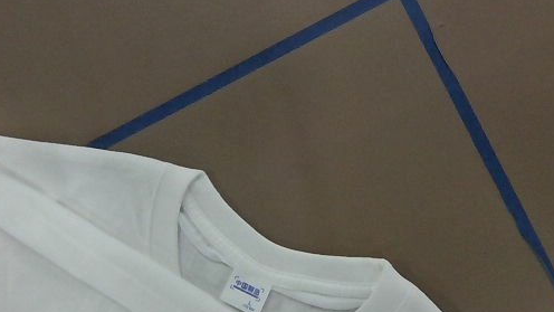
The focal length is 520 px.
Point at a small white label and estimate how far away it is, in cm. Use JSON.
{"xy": [246, 293], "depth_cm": 36.5}
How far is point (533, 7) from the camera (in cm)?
35.7
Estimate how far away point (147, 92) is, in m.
0.374
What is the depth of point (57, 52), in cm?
37.9
